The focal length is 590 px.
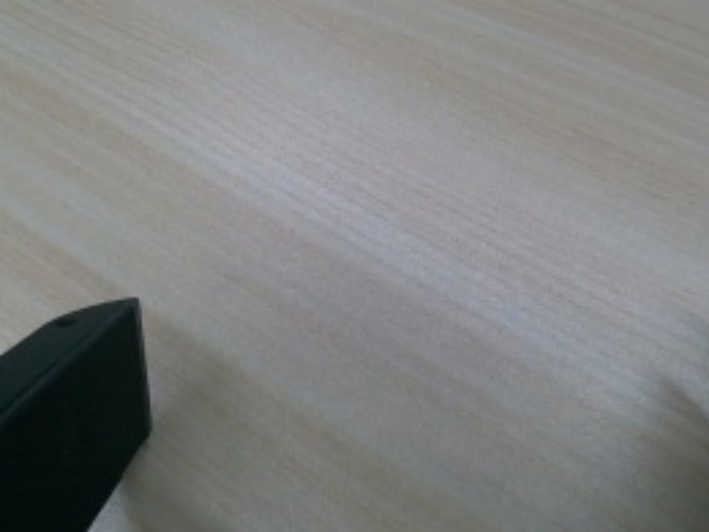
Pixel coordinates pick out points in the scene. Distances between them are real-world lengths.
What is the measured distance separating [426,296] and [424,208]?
0.061ft

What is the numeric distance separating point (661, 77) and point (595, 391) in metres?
0.08

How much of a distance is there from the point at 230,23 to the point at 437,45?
0.05 m

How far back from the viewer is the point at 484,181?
11.9 centimetres

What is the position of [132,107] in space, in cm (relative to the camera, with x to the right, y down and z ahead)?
(-4.8, -3.4, 13.0)

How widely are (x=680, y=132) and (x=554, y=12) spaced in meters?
0.04

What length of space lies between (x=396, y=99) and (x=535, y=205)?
0.126ft

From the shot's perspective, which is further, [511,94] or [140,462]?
[511,94]

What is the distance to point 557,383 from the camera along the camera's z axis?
0.10 meters

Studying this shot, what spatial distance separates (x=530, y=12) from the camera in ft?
0.46

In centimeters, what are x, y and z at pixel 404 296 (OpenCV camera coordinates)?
(0.9, 0.5, 10.8)

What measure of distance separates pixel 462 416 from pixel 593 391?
23mm

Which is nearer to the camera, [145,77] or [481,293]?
[481,293]

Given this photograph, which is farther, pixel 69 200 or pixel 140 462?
pixel 69 200

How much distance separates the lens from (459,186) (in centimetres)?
11.8

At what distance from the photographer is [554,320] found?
104 millimetres

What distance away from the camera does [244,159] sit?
4.83 inches

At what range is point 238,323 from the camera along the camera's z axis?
0.11 m

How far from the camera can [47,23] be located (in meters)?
0.14

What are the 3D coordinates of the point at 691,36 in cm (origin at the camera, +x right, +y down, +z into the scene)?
(7.9, -5.3, 13.6)

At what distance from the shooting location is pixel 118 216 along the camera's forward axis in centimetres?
11.7
